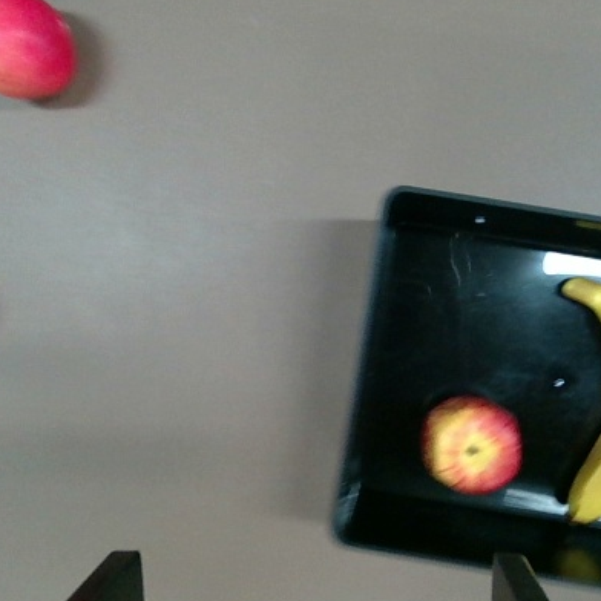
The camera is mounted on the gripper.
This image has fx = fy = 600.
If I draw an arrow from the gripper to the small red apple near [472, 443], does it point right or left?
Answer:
right
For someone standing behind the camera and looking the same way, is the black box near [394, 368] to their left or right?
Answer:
right
